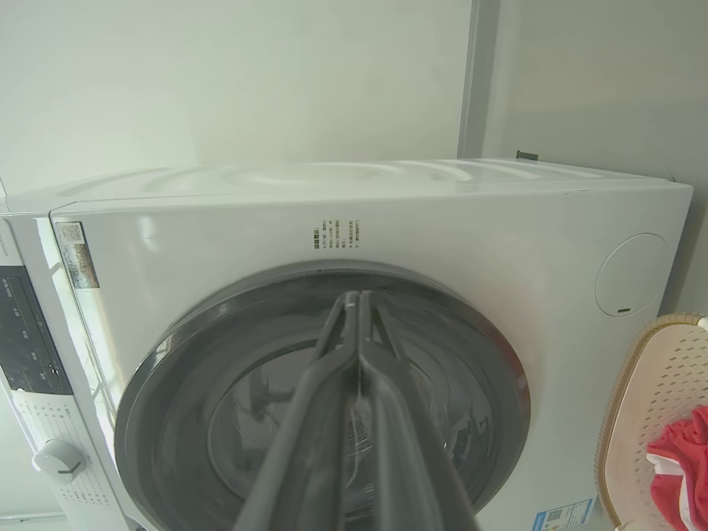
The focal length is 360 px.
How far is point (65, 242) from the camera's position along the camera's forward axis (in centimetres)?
35.8

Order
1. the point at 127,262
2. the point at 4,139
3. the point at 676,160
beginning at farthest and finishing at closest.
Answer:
the point at 4,139
the point at 676,160
the point at 127,262

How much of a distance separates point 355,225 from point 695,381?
0.417 metres

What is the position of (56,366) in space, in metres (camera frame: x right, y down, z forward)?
(-0.346, 0.118, 0.431)

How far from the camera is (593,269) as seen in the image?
421mm

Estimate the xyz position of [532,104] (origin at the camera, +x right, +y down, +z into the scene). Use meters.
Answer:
(0.378, -0.340, 0.779)

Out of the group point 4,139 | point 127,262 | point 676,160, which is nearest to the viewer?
point 127,262

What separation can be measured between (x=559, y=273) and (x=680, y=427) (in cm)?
22.7

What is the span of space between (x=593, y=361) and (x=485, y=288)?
0.667ft

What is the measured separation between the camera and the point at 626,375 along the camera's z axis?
1.251 ft

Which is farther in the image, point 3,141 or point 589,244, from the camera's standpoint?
point 3,141

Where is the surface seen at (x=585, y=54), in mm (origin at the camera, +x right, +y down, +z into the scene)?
(394, -359, 624)

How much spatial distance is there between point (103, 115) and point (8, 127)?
0.204 metres

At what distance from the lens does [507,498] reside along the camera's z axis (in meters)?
0.529

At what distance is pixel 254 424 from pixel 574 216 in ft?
1.477

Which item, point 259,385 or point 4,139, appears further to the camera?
point 4,139

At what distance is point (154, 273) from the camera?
0.372 m

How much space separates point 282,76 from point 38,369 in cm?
71.6

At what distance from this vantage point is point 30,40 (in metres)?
0.783

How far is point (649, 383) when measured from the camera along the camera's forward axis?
38.0 cm

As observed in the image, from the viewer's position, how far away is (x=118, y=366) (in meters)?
0.399

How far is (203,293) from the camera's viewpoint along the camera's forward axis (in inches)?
15.06
